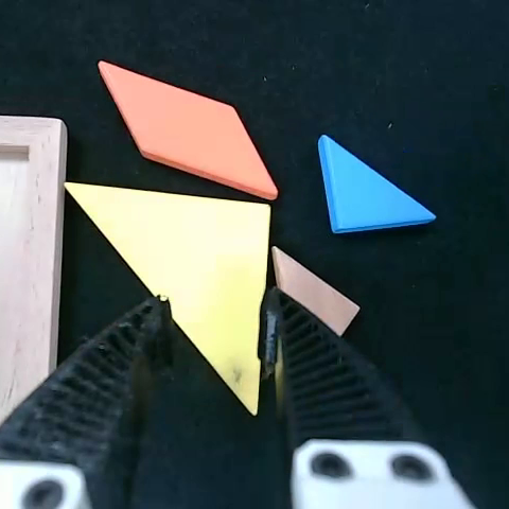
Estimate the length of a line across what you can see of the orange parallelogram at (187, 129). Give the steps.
True size ≈ 2.8 cm
Opposite edges: (174, 167), (200, 94)
Apparent size = √((200 - 174)² + (167 - 94)²) = 77 px
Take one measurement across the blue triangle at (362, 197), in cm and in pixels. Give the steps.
True size ≈ 2.5 cm
Opposite edges: (336, 233), (380, 174)
Apparent size = √((380 - 336)² + (233 - 174)²) = 74 px
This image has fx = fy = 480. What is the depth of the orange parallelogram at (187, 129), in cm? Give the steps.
Depth = focal length · true size / apparent size = 480 · 2.8 / 77 = 17.5 cm
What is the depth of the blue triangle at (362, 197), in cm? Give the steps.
Depth = focal length · true size / apparent size = 480 · 2.5 / 74 = 16.2 cm
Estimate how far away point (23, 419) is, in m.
0.09
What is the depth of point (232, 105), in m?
0.17
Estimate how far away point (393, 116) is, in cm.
17.8
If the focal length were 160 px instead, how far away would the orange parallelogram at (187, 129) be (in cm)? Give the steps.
Depth = focal length · true size / apparent size = 160 · 2.8 / 77 = 5.8 cm
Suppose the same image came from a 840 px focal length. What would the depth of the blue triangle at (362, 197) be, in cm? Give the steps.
Depth = focal length · true size / apparent size = 840 · 2.5 / 74 = 28.4 cm
